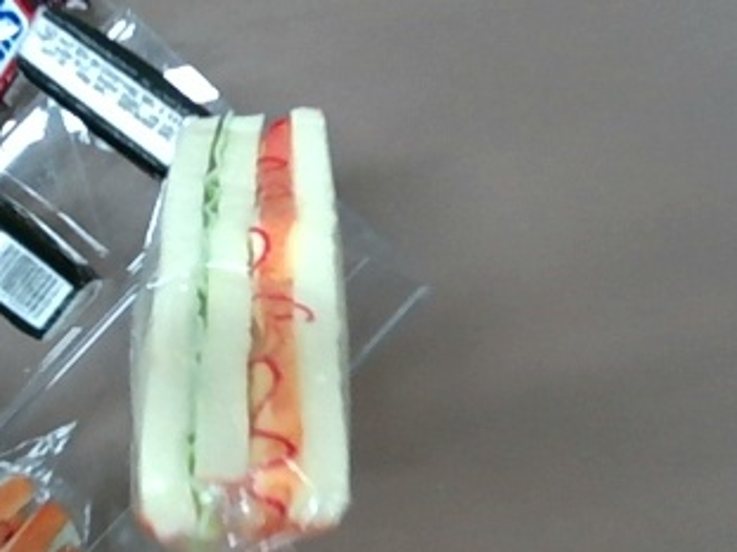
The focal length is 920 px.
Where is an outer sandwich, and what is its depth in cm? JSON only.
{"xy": [245, 328], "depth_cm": 24.9}
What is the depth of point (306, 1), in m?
0.46
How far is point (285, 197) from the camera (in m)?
0.28
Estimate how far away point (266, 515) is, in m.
0.22
